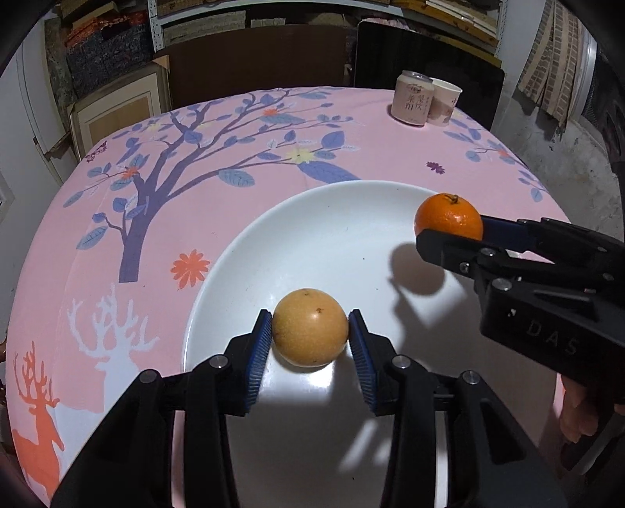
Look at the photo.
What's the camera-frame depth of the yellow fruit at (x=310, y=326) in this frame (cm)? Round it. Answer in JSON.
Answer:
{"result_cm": 10}
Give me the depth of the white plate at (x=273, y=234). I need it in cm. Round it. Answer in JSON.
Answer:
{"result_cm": 15}
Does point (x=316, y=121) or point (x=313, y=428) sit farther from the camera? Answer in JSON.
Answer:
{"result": "point (x=316, y=121)"}
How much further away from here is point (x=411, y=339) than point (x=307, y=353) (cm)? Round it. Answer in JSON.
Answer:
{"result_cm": 4}
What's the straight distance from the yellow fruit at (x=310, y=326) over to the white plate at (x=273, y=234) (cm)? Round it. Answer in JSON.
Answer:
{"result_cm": 7}
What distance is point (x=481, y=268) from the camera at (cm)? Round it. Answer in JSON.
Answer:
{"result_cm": 8}
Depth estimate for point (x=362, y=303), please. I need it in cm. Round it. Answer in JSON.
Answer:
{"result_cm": 15}
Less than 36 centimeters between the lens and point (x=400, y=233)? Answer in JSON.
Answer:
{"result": true}
